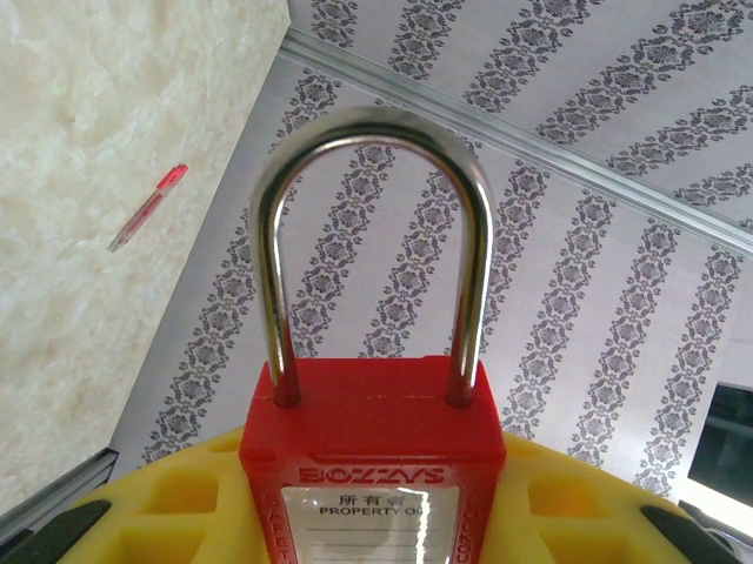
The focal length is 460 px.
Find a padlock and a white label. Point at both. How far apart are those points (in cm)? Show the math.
Padlock: at (372, 458), depth ≈ 6.7 cm
White label: at (359, 525), depth ≈ 7.4 cm
Offset in the image plane ≈ 1.4 cm
Depth offset = 7.4 - 6.7 = 0.7 cm
Straight-line distance = sqrt(offset in the image plane^2 + depth offset^2) = sqrt(1.4^2 + 0.7^2) = 1.6 cm
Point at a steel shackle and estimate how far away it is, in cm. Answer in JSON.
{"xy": [359, 126], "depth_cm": 5.6}
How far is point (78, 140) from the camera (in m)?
0.340
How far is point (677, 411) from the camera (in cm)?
82.5
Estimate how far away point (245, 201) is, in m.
0.765
